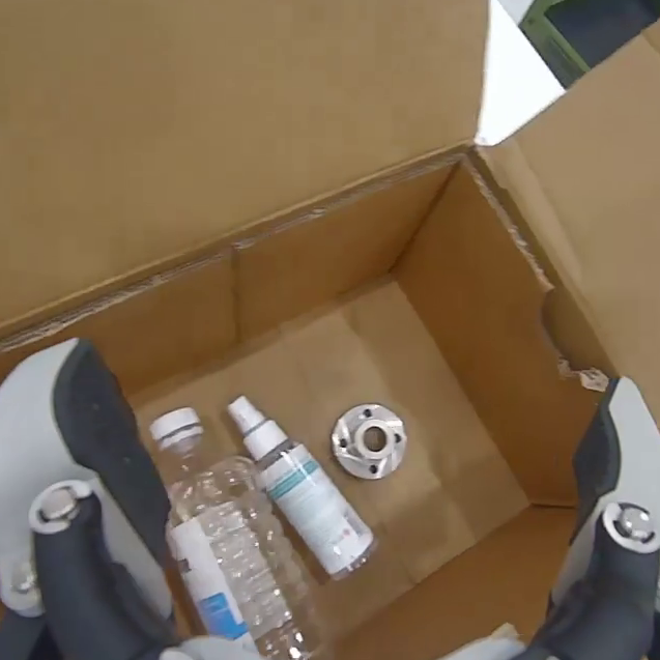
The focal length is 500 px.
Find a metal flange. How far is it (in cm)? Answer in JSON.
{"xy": [368, 442], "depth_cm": 36.6}
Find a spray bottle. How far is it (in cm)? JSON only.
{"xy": [309, 489], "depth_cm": 32.0}
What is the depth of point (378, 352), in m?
0.40
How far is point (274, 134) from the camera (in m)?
0.21
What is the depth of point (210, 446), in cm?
34.9
